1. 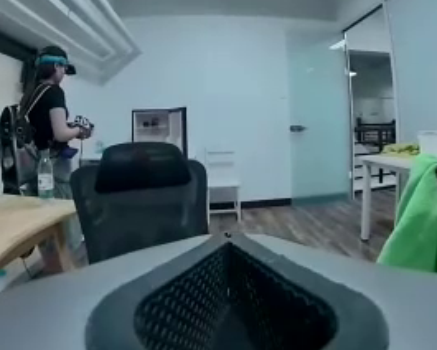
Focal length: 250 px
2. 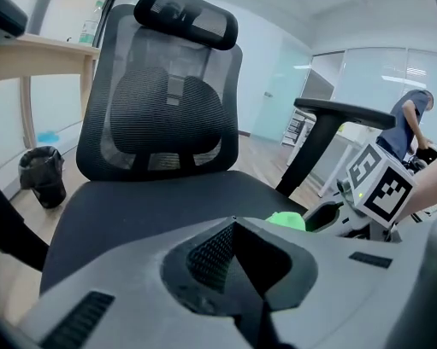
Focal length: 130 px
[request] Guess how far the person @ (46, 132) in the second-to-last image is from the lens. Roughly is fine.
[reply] 4ft
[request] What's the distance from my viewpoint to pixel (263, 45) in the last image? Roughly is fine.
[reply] 5ft
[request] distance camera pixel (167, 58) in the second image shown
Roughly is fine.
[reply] 1ft
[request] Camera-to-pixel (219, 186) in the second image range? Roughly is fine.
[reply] 1ft
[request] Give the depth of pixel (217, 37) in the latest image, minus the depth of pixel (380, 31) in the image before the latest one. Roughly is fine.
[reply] -8ft
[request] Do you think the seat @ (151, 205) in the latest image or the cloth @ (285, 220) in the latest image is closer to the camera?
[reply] the cloth
